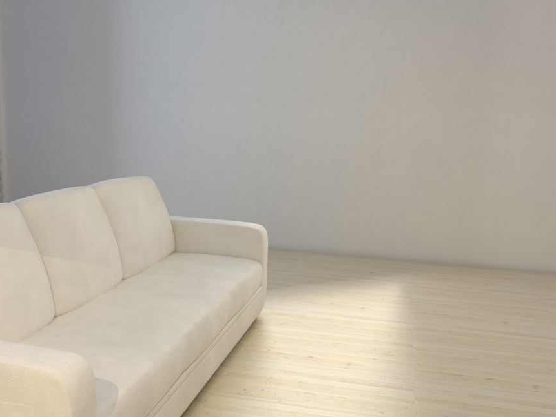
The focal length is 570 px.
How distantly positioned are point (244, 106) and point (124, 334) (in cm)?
331

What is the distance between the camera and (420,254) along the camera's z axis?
5.05m

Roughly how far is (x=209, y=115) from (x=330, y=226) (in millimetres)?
1505

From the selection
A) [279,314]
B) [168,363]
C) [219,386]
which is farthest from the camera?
[279,314]

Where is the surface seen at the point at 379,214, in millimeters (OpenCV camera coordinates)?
(902, 55, 5072)

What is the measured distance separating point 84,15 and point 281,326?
12.1 ft

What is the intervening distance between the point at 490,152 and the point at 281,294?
221cm

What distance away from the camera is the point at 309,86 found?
5041 mm

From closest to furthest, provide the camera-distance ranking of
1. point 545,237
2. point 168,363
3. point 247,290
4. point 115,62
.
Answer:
point 168,363 → point 247,290 → point 545,237 → point 115,62

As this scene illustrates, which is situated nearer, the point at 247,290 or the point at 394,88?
the point at 247,290

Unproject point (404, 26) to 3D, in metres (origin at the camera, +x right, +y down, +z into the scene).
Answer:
(1.06, -1.52, 4.79)

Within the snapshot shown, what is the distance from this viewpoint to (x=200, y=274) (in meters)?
3.04

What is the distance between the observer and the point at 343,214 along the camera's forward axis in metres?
5.15

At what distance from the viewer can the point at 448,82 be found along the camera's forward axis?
15.7 ft

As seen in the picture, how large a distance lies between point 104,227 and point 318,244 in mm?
2730

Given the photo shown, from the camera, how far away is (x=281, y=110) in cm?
513

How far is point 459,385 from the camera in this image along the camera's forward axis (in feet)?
8.85

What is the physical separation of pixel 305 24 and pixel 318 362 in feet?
10.3

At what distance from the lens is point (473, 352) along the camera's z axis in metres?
3.10

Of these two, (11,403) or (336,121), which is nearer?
(11,403)

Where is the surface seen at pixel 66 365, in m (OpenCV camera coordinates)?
(-0.57, 0.42, 1.54)

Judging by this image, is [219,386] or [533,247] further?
[533,247]

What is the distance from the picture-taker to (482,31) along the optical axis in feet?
15.3
